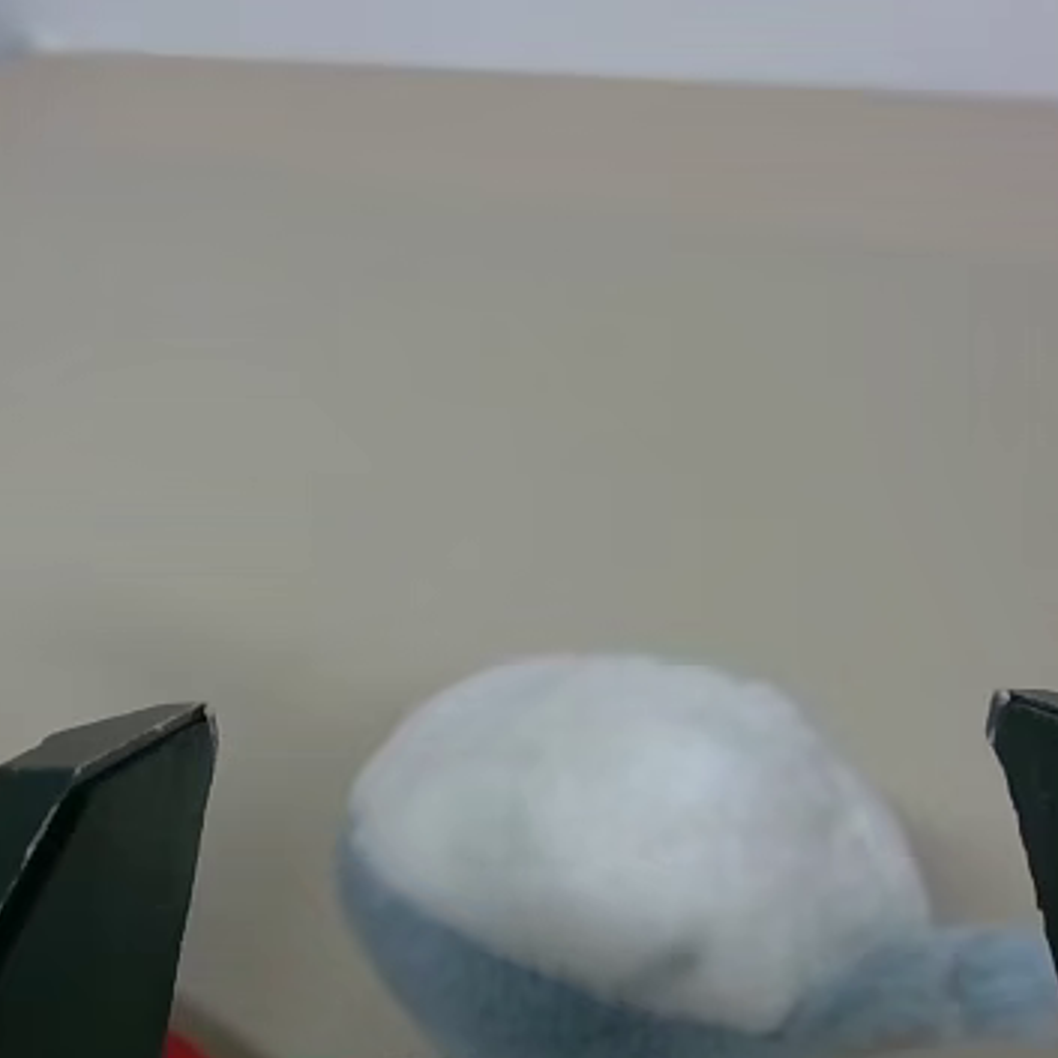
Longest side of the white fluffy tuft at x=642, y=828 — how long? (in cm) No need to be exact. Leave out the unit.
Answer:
7
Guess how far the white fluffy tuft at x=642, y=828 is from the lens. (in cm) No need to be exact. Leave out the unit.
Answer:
14
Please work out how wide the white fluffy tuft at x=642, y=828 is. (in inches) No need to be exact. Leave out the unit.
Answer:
2
